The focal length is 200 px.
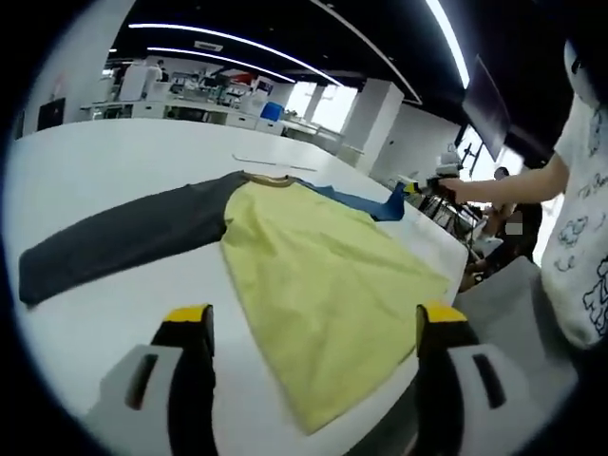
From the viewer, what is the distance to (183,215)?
0.23 meters

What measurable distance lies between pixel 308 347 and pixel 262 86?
5.62 metres

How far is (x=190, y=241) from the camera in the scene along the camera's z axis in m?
0.20

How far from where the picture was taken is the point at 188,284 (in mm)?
155

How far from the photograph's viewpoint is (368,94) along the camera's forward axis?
12.574 feet

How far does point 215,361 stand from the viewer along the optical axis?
4.25 inches

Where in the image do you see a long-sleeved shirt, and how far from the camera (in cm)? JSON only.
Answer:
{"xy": [323, 275], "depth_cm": 23.8}

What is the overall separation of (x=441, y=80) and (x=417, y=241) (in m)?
4.04

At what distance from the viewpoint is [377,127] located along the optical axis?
398.2cm

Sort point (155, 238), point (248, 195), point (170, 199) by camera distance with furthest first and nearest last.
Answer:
point (248, 195)
point (170, 199)
point (155, 238)

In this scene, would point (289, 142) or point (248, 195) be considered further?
point (289, 142)

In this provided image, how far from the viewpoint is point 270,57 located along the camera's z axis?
4362 millimetres

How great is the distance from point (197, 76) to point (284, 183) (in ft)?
20.94

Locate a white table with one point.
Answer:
[114, 161]

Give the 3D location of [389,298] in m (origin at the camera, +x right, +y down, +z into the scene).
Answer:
(0.105, 0.103, 0.244)

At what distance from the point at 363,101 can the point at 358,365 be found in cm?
495.6

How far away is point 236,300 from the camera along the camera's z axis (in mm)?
165

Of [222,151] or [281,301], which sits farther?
[222,151]

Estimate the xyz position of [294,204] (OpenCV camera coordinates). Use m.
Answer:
(-0.035, -0.034, 0.372)
